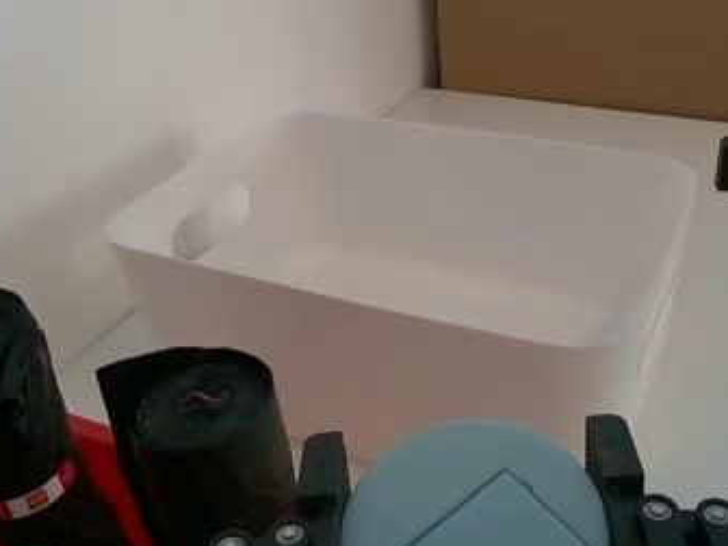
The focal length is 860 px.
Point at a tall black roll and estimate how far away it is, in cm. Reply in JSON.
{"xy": [196, 412], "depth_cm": 26.4}
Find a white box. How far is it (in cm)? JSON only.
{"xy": [421, 276], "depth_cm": 60.9}
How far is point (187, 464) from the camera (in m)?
0.253
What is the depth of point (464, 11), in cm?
88.7
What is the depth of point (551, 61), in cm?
86.9
